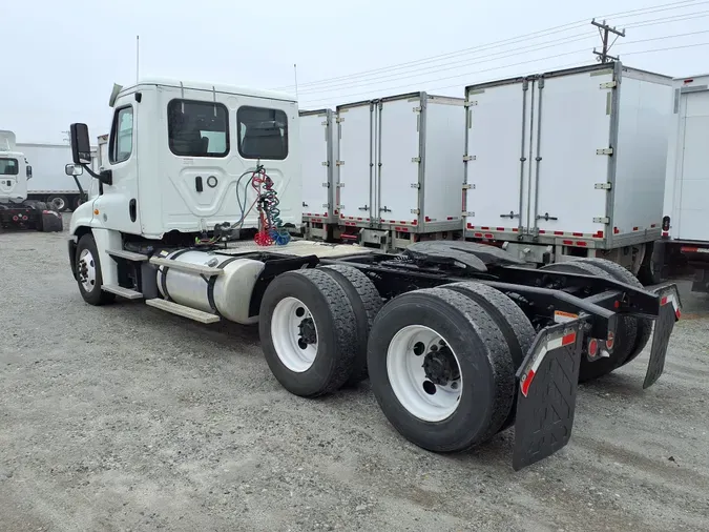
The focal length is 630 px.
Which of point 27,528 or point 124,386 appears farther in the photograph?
point 124,386

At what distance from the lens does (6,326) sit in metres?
7.90

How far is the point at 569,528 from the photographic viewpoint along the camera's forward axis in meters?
3.28

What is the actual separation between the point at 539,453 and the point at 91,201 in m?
7.11

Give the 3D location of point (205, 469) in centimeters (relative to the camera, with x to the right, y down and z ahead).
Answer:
(-95, 129, 396)

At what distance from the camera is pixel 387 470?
393 cm

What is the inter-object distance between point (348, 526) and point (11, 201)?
24303mm

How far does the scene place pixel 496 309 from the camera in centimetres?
397

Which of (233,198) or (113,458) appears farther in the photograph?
(233,198)

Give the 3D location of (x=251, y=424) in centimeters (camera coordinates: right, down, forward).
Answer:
(-77, 118, 468)

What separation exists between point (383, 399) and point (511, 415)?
94 cm

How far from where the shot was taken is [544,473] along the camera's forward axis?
391 cm

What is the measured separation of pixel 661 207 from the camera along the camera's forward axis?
10.5 meters

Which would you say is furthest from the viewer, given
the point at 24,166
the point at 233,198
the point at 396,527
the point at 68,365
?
the point at 24,166

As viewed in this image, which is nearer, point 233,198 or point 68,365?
point 68,365

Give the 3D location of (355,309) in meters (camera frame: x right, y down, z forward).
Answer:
(0.01, 0.35, 5.00)

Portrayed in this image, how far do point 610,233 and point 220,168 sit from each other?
19.0 feet

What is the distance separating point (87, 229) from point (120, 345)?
2.66 meters

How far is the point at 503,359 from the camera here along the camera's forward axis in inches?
148

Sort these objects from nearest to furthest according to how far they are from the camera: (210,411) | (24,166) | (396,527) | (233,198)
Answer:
1. (396,527)
2. (210,411)
3. (233,198)
4. (24,166)

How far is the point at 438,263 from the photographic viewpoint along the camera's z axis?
513 centimetres

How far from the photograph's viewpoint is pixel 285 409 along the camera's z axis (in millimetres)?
5000

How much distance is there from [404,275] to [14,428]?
3.19 m
